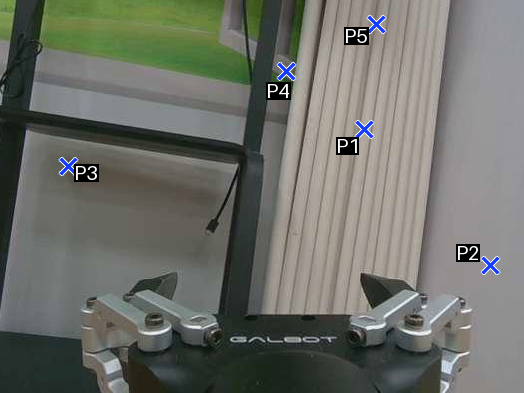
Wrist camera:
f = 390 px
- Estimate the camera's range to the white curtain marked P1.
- 92.4 cm
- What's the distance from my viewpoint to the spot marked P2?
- 78.9 cm
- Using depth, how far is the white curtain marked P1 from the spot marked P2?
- 39.3 cm
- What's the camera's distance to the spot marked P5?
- 92.3 cm
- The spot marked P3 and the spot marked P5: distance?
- 82.6 cm
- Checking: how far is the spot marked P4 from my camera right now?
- 102.5 cm
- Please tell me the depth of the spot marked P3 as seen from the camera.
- 93.8 cm
